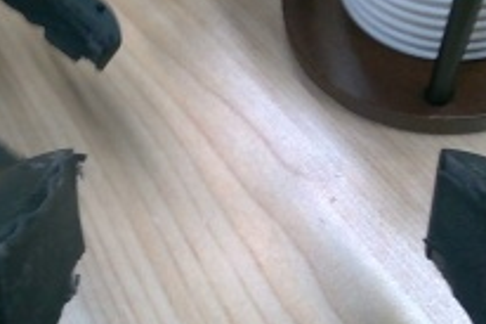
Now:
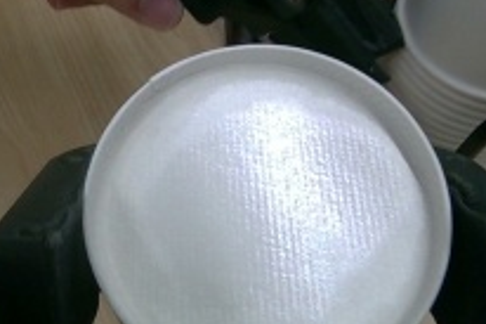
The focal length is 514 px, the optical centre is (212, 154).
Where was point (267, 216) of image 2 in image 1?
out of view
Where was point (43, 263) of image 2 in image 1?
on the gripper
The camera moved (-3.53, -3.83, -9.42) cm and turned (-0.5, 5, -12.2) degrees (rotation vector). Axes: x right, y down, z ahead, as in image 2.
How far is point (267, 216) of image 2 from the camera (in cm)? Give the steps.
In image 1: out of view, so can't triangulate
Depth by eye ≈ 7.8 cm
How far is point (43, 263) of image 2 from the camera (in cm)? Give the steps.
In image 1: it moves with the camera, so can't triangulate
Depth by eye ≈ 6.9 cm
